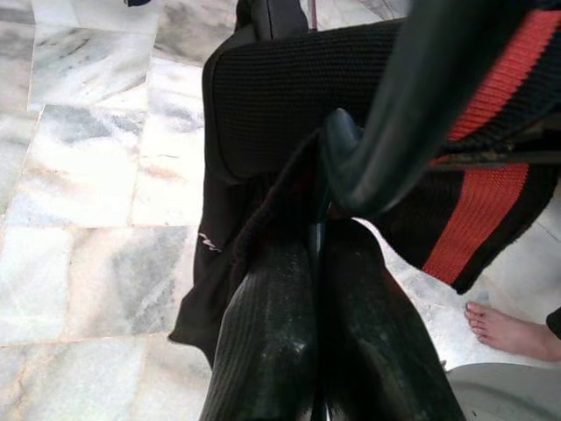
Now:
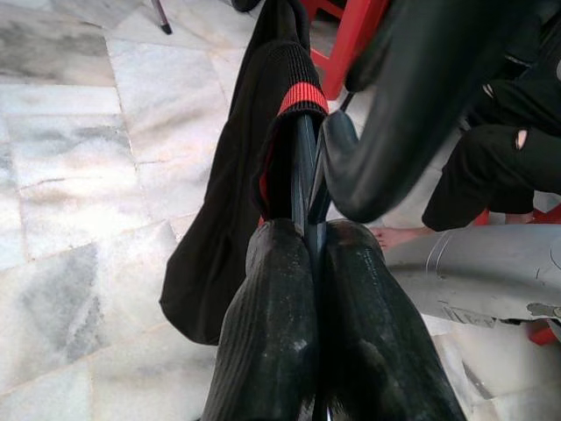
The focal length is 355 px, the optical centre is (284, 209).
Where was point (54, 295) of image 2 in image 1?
[139, 265]
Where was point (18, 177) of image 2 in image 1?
[143, 146]
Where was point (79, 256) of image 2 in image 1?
[170, 235]
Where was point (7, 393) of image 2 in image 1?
[77, 341]
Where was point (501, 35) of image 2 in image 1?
on the gripper
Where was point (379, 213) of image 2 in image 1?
on the gripper
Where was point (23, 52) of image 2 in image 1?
[181, 32]
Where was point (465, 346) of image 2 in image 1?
out of view
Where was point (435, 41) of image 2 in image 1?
on the gripper
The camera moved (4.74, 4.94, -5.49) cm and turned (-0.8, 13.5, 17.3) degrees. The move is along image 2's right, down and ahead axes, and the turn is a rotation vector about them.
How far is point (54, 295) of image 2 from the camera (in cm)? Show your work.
In image 1: (139, 265)
Lens distortion: small
With the camera's turn undone = (139, 265) rotated by (0.8, -13.5, -17.3) degrees = (58, 326)
Disparity in y = 326 − 295 = 31 px
Pixels from centre = 326 − 209 = 117 px
Depth = (focal length × move down − pixels from centre × move ahead) / disparity = (355 × 4.94 − 117 × (-5.49)) / 31 = (1753.7 − (-642.33)) / 31 = 2396.03 / 31 = 77.3 cm
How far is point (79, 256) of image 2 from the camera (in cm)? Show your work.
In image 1: (170, 235)
Lens distortion: small
With the camera's turn undone = (170, 235) rotated by (0.8, -13.5, -17.3) degrees = (84, 282)
Disparity in y = 282 − 256 = 26 px
Pixels from centre = 282 − 209 = 73 px
Depth = (focal length × move down − pixels from centre × move ahead) / disparity = (355 × 4.94 − 73 × (-5.49)) / 26 = (1753.7 − (-400.77)) / 26 = 2154.47 / 26 = 82.9 cm
